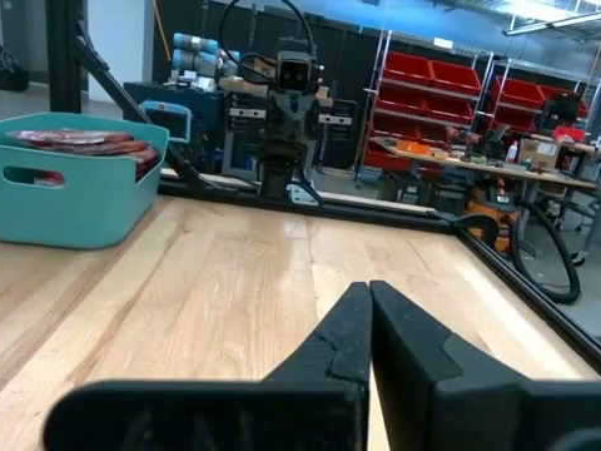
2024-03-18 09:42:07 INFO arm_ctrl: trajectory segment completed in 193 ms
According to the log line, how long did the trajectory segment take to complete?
193 ms
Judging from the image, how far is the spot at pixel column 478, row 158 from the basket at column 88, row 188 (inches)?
Looks like 127.1 inches.
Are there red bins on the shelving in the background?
Yes, red bins are lined up on the racks at the back.
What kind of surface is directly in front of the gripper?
It is a light-coloured wooden tabletop with visible grain.
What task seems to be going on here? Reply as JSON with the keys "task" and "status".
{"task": "possibly picking packets out of a container or placing them in it", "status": "gripper is empty, no packet held"}
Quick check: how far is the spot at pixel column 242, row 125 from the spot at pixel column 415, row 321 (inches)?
They're about 22.4 inches apart.
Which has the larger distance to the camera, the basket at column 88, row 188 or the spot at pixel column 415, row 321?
It's the basket at column 88, row 188.
